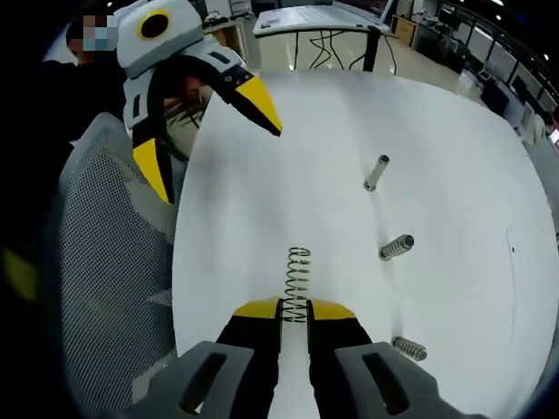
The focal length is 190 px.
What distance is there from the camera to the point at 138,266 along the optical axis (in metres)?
0.197

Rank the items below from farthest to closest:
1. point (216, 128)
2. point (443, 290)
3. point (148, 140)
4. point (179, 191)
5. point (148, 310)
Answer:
point (216, 128) → point (179, 191) → point (148, 310) → point (443, 290) → point (148, 140)

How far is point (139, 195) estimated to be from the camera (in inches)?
8.46

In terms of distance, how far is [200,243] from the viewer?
0.729ft

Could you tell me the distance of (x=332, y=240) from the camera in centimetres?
20.6

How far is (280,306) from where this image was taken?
10.2cm

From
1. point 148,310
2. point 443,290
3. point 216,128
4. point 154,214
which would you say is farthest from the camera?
point 216,128

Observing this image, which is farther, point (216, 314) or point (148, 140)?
point (216, 314)

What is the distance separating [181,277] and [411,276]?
0.916ft

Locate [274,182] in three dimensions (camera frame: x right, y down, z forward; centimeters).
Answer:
(-0.7, -3.5, 24.5)

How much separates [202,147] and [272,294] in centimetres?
24.9

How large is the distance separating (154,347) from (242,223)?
0.217 meters

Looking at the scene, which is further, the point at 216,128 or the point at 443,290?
the point at 216,128

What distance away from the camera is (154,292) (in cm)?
20.9

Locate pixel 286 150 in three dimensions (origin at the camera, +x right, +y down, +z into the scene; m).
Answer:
(0.010, -0.084, 0.265)

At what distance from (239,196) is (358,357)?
220 mm

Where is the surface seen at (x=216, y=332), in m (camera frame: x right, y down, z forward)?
(-0.074, 0.138, 0.177)

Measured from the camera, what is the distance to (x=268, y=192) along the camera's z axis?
9.44 inches

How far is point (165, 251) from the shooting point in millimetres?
244

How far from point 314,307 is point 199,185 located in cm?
23.0

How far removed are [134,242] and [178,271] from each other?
2.92 inches

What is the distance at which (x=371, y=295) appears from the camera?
0.175 meters
